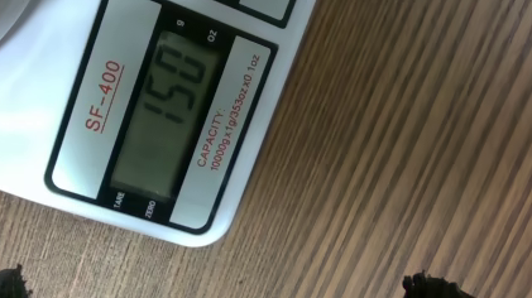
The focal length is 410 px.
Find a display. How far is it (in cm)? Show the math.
Pixel: (163, 128)
Edge pixels: (141, 194), (192, 41)
Size in the image = √((192 − 141)² + (194 − 41)²) = 161 px
Actual size ≈ 5.1 cm
Depth = focal length × actual size ÷ size in the image = 410 × 5.1 ÷ 161 = 13.0 cm
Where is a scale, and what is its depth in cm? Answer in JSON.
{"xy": [104, 119], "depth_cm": 12.7}
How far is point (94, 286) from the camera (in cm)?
15.6
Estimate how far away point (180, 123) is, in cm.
13.1
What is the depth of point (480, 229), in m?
0.16
